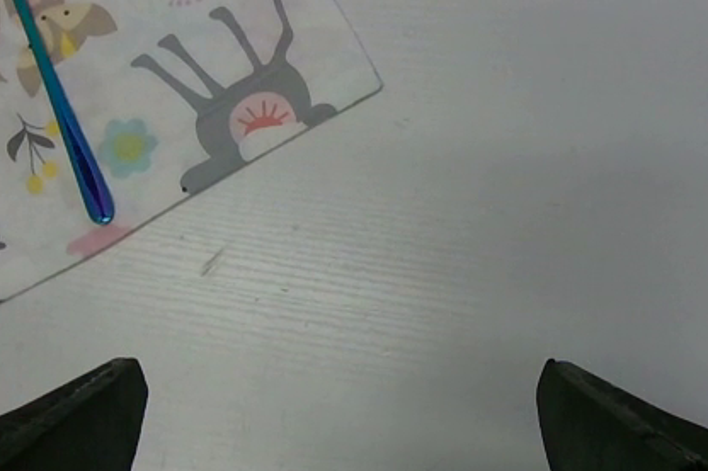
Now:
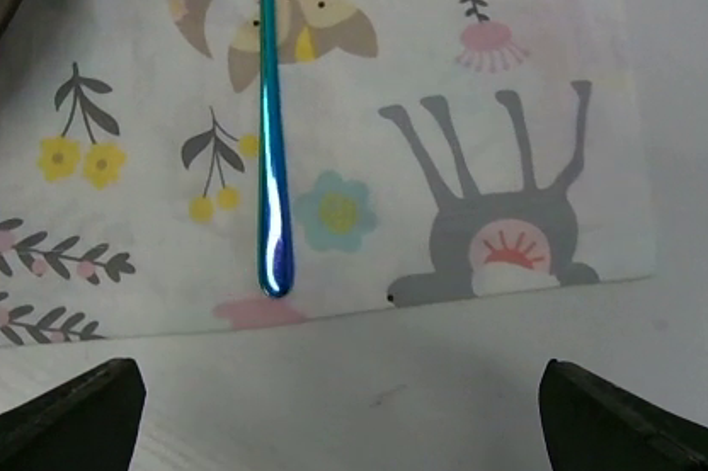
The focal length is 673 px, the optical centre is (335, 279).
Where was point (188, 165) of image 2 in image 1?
[15, 159]
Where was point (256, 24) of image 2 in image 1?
[29, 46]
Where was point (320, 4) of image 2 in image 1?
[66, 12]
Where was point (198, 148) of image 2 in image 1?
[17, 144]
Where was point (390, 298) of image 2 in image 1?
[185, 190]
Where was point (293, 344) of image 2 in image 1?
[130, 251]
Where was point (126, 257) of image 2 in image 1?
out of view
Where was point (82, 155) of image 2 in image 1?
out of view
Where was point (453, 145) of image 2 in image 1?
[191, 63]
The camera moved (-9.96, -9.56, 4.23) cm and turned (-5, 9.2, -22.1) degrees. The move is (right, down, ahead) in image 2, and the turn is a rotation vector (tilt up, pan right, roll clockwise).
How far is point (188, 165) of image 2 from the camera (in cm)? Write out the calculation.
In image 1: (15, 159)
Lens distortion: small
Without the rotation = (15, 159) rotated by (5, -9.2, 22.1) degrees = (-47, -64)
Shift in x = -47 - 188 = -235 px
Pixels from centre = -47 - 335 = -382 px
Depth = (focal length * move right - pixels from centre * move ahead) / shift = (673 * (-9.96) - (-382) * 4.23) / (-235) = (-6703.08 - (-1615.86)) / (-235) = -5087.22 / (-235) = 21.6 cm
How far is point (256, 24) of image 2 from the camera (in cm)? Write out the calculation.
In image 1: (29, 46)
Lens distortion: small
Without the rotation = (29, 46) rotated by (5, -9.2, 22.1) degrees = (14, -178)
Shift in x = 14 - 256 = -242 px
Pixels from centre = 14 - 335 = -321 px
Depth = (focal length * move right - pixels from centre * move ahead) / shift = (673 * (-9.96) - (-321) * 4.23) / (-242) = (-6703.08 - (-1357.83)) / (-242) = -5345.25 / (-242) = 22.1 cm
